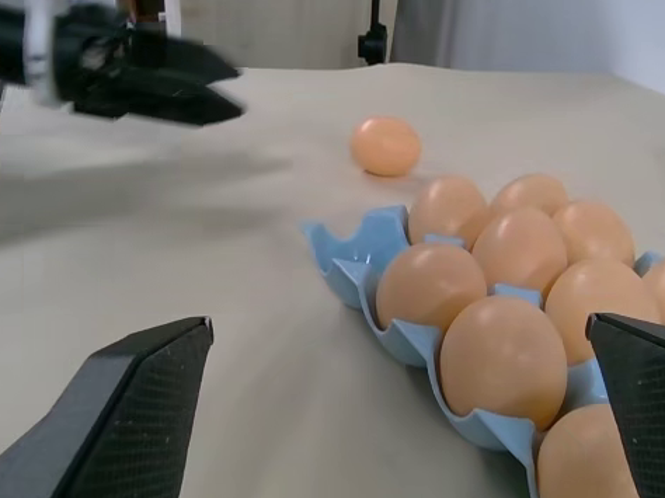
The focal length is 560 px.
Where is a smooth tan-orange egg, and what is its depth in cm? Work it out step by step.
Pixel: (385, 145)
Opposite edges: (351, 146), (421, 146)
Apparent span = 421 − 351 = 70 px
Physical span ≈ 4.9 cm
Depth = focal length × physical span / apparent span = 560 × 4.9 / 70 = 39.2 cm
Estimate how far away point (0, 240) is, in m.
0.276
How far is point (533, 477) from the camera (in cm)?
15.7
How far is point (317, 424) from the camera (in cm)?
20.0
